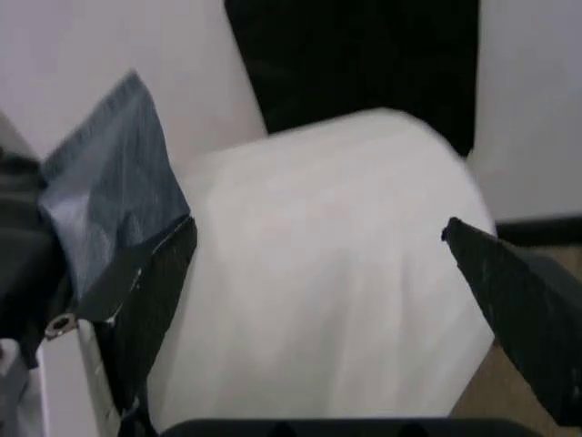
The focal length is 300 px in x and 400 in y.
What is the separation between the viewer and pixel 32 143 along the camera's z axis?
0.70m

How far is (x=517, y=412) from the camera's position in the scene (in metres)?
0.41

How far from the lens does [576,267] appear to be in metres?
0.48

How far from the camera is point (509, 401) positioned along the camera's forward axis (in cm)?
41.9

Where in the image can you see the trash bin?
[317,274]
